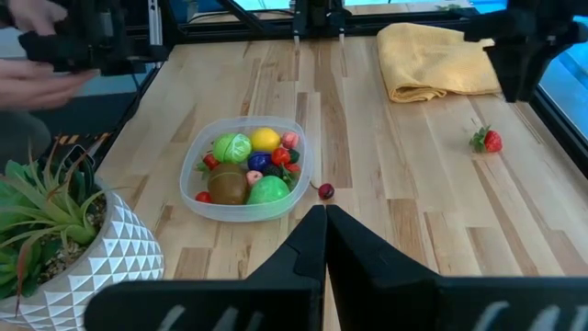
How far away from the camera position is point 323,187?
15.91 inches

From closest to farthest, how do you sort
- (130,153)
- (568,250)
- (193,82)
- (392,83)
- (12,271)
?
(12,271) → (568,250) → (130,153) → (392,83) → (193,82)

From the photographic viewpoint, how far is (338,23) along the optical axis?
692 millimetres

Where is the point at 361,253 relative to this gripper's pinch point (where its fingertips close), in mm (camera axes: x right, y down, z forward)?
(4, 1, -41)

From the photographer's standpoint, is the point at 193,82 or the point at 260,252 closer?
the point at 260,252

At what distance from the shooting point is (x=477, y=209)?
0.380 m

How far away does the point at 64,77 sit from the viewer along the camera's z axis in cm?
30.2

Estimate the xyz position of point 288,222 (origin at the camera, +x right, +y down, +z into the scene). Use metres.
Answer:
(-0.015, 0.073, 0.385)

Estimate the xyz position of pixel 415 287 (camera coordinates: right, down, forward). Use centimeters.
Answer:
(1.6, 1.7, 4.1)

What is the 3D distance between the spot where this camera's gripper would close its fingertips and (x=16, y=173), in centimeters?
25.9

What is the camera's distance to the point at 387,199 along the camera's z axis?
39.9 cm

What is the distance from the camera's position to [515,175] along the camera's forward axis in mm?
412

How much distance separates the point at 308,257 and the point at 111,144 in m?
0.545

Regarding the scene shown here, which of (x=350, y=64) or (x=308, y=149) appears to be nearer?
(x=308, y=149)

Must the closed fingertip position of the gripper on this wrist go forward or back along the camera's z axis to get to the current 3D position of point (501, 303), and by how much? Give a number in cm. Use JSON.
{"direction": "back", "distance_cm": 7.4}

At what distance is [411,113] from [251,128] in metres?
0.272

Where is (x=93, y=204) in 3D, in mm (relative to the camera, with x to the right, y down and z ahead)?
(-193, 36, 276)

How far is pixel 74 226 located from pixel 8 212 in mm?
41

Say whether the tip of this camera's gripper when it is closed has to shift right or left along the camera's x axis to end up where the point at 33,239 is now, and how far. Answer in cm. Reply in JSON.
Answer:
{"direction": "left", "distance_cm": 19.3}

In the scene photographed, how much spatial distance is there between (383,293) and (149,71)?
0.731 m

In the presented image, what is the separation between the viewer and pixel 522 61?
1.187 ft

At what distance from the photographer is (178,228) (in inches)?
15.28

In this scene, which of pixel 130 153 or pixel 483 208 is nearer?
pixel 483 208

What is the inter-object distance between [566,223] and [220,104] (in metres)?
0.546

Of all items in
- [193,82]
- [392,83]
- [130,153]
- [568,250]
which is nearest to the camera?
[568,250]

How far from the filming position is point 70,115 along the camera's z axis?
55.3 centimetres

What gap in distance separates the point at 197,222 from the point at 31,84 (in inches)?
8.91
